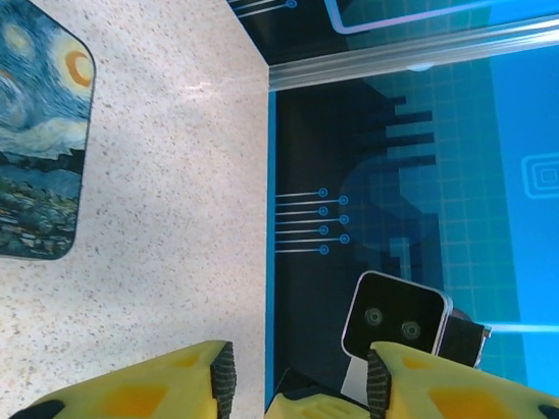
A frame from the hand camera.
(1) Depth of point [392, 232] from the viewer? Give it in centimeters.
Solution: about 70.2 centimeters
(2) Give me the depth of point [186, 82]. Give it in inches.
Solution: about 19.3 inches
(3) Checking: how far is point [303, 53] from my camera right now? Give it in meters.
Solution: about 0.782 meters
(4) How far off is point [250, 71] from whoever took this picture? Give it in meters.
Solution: about 0.697 meters
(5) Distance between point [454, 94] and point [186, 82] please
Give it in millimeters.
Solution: about 494 millimeters
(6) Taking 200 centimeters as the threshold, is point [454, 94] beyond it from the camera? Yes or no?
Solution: no
